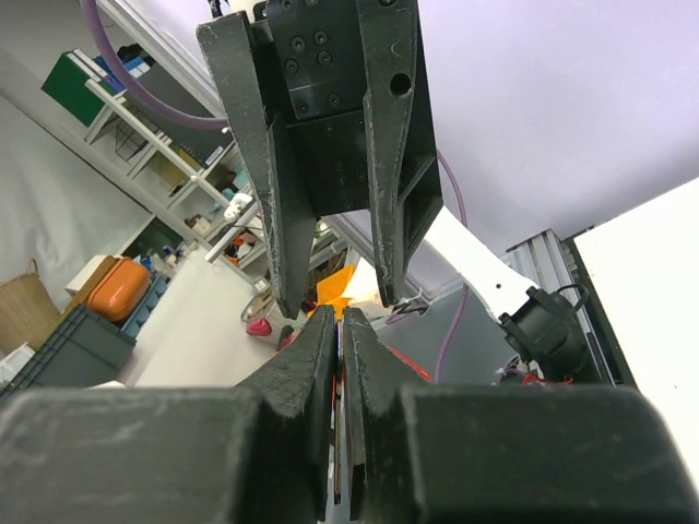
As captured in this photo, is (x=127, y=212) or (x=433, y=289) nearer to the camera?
(x=433, y=289)

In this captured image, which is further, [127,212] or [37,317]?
[127,212]

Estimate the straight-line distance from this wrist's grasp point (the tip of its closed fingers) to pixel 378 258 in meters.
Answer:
0.025

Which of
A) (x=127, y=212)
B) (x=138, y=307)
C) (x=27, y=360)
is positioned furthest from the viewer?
(x=127, y=212)

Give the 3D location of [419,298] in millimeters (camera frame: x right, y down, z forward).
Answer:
(156, 81, 925)

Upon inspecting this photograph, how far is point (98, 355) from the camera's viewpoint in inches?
80.06

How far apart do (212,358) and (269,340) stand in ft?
1.509

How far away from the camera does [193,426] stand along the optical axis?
0.103ft

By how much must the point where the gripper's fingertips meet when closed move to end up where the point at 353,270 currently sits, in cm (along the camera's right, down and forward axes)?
(1.9, 0.6, 95.8)

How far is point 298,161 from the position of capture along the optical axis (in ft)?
0.674

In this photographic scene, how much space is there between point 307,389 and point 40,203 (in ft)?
9.977

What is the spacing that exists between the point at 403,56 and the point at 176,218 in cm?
308.6

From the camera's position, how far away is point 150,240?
2.976m

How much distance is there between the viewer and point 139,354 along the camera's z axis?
228.1 centimetres

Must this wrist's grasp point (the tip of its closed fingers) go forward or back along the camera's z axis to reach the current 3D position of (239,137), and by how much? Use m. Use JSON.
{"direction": "forward", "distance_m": 0.026}

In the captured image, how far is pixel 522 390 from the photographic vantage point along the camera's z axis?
3.4 cm

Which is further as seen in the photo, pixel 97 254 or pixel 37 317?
pixel 97 254

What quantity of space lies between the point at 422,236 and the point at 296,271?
59mm

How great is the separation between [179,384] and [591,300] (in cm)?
223.6

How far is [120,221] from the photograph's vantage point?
2860mm

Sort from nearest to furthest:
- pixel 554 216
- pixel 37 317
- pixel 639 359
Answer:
pixel 639 359 → pixel 554 216 → pixel 37 317

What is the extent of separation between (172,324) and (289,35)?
2.612 meters

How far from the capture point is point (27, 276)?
7.073 feet

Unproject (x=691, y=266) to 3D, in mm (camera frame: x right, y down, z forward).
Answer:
(466, 9, 575)

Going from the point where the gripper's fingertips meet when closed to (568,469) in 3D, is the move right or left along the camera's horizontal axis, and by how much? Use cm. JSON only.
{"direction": "right", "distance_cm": 1.8}

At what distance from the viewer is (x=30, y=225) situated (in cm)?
240.2

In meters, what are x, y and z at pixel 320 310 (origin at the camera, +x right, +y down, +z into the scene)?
(-0.008, 0.016, 0.135)
